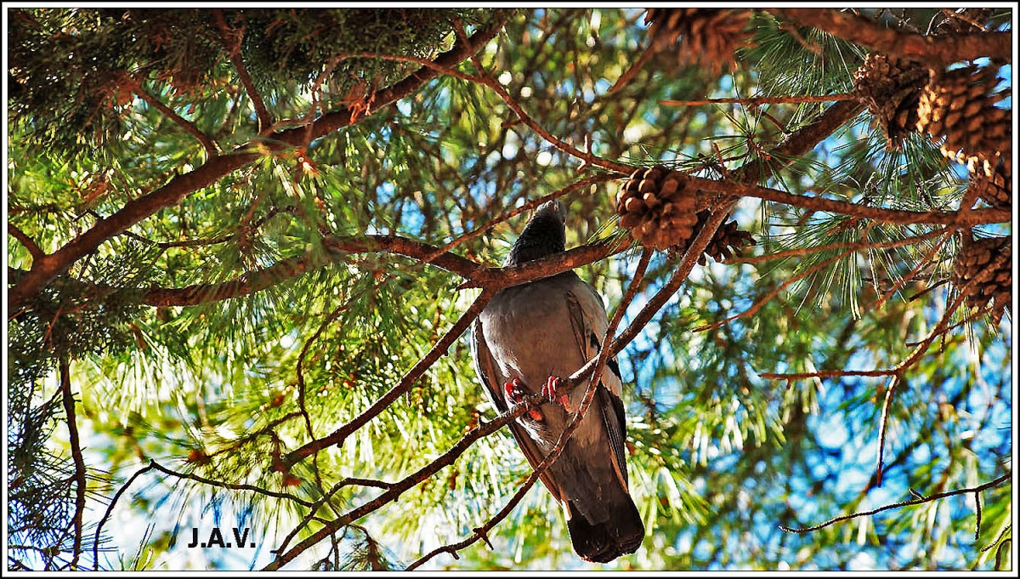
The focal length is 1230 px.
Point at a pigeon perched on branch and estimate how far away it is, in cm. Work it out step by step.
Pixel: (539, 363)
Edges: (520, 235), (609, 559)
Size in the image = sqrt((609 - 520)^2 + (559 - 235)^2) = 336 px
True size: about 30.0 cm
Depth = focal length * true size / size in the image = 1230 * 30.0 / 336 = 109.8 cm
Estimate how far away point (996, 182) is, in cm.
70.6
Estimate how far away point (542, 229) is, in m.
1.153
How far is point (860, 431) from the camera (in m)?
1.435
